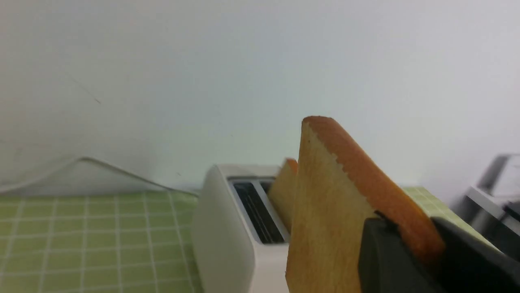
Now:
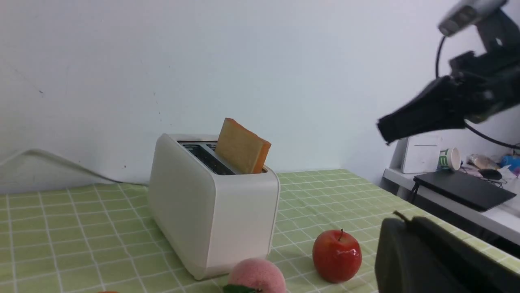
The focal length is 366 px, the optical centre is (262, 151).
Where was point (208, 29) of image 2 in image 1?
[280, 30]
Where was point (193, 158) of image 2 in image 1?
[238, 211]
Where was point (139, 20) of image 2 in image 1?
[202, 20]
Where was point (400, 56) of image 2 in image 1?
[516, 64]
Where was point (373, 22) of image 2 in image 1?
[489, 22]
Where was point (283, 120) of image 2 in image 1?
[356, 132]
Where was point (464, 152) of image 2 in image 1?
out of view
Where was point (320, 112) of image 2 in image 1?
[402, 124]
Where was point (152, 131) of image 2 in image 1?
[207, 139]
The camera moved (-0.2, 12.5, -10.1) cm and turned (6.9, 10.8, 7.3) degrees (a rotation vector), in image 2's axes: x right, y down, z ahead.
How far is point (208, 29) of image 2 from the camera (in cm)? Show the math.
Same point in image 1: (280, 30)
Lens distortion: small
Corrected for the turn = (280, 30) rotated by (-6.9, -10.8, -7.3) degrees = (199, 79)
Disparity in y = 79 - 29 = 50 px
Pixels from centre = 79 - 151 = -72 px
Depth = (focal length · move down - pixels from centre · move ahead) / disparity = (366 · 12.5 - (-72) · (-10.1)) / 50 = (4575 - 727.2) / 50 = 3847.8 / 50 = 77.0 cm
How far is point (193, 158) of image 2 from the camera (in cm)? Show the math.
Same point in image 1: (238, 211)
Lens distortion: small
Corrected for the turn = (238, 211) rotated by (-6.9, -10.8, -7.3) degrees = (177, 267)
Disparity in y = 267 - 158 = 109 px
Pixels from centre = 267 - 151 = 116 px
Depth = (focal length · move down - pixels from centre · move ahead) / disparity = (366 · 12.5 - 116 · (-10.1)) / 109 = (4575 - (-1171.6)) / 109 = 5746.6 / 109 = 52.7 cm
